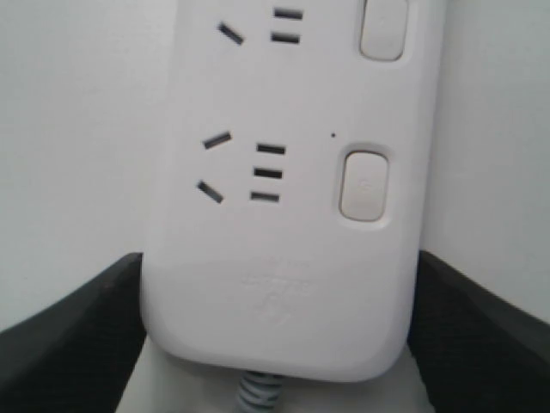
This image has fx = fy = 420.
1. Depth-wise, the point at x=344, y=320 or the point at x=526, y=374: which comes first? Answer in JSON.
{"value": "point at x=526, y=374"}
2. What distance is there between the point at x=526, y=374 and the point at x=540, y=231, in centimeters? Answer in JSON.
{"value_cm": 8.0}
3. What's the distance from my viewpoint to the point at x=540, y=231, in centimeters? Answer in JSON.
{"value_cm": 14.1}
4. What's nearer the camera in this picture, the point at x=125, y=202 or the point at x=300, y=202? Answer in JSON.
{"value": "point at x=300, y=202"}
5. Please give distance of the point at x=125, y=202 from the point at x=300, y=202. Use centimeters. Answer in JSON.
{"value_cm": 6.6}
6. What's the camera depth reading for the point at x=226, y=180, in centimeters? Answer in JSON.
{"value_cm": 11.2}
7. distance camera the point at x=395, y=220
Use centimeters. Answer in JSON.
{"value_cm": 11.0}
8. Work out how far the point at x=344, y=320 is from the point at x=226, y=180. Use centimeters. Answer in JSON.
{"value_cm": 4.7}
